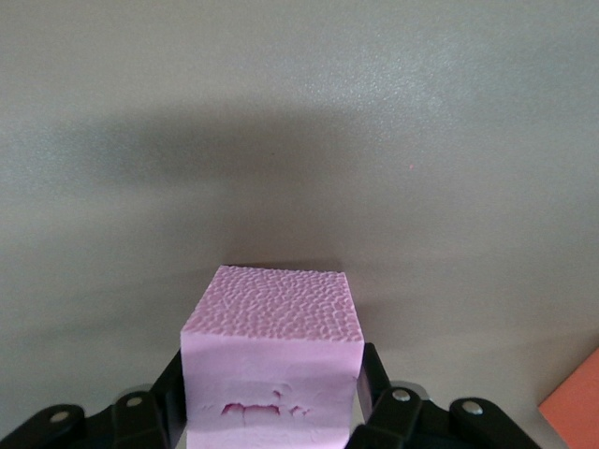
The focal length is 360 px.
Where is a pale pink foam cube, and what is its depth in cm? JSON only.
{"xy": [273, 340], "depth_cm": 11.6}
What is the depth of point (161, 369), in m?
0.188
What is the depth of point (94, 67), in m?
0.150
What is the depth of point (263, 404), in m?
0.123
